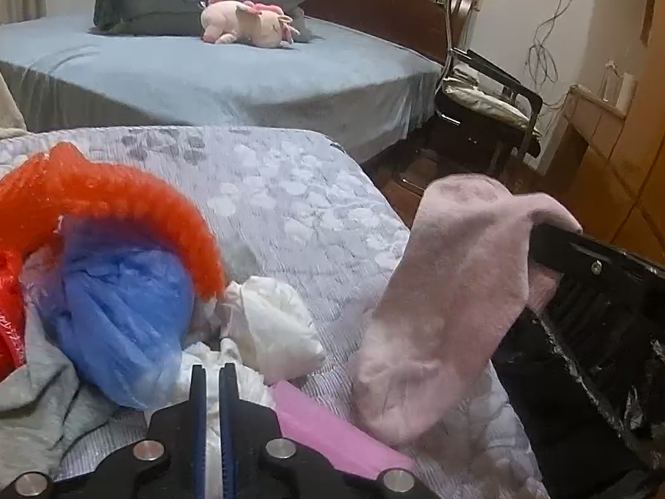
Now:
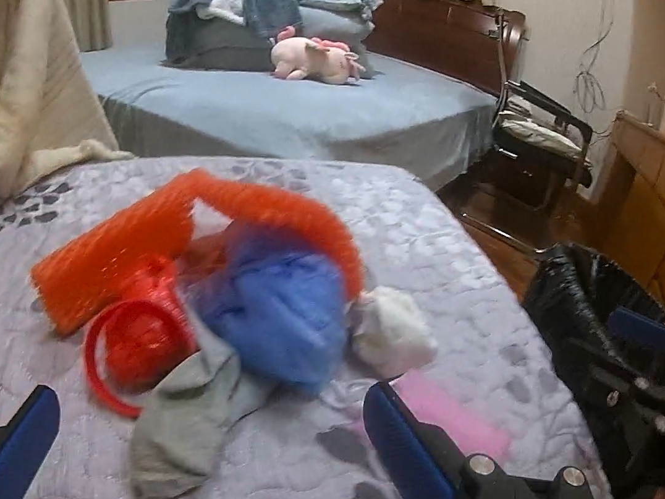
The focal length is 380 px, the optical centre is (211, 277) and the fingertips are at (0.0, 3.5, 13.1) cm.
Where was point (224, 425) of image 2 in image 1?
[58, 446]
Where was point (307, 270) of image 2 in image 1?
[140, 271]
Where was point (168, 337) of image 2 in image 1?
out of view
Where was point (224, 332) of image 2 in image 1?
[58, 340]
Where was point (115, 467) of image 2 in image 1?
out of view
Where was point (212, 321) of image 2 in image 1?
[51, 326]
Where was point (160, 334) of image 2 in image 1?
out of view
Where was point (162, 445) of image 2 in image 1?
out of view
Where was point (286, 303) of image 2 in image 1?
[108, 314]
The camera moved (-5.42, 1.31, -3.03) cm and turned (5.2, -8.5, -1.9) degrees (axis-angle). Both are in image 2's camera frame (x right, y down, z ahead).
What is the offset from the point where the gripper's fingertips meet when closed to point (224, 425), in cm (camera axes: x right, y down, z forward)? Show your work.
In image 1: (58, 446)
Lens distortion: too large to triangulate
Depth ≈ 17.6 cm
Right of the camera ≈ 0.6 cm
Down from the camera ≈ 7.2 cm
From the fingertips = (right, down, depth) - fingertips = (0.6, 7.2, 17.6) - (0.0, 3.5, 13.1) = (0.6, 3.7, 4.5) cm
Between the fingers? no
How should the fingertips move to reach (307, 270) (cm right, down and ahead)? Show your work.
In image 1: (140, 271)
Lens distortion: small
With the camera's turn undone = (140, 271) rotated by (-5.2, 8.5, 1.9) degrees = (197, 304)
Parallax in x = 197 - 307 = -110 px
Pixels from centre = 197 - 211 = -14 px
Depth = (focal length × move right - pixels from centre × move ahead) / parallax = (380 × (-5.42) - (-14) × (-3.03)) / (-110) = (-2059.6 - 42.42) / (-110) = -2102.02 / (-110) = 19.1 cm
Right of the camera = (x - centre x) × depth / focal length = (307 - 211) × 19.1 / 380 = 4.8 cm
Down from the camera = (y - centre y) × depth / focal length = (270 - 277) × 19.1 / 380 = -0.4 cm
From the fingertips = (right, down, depth) - fingertips = (4.8, -0.4, 19.1) - (0.0, 3.5, 13.1) = (4.8, -3.9, 6.0) cm
Between the fingers? no
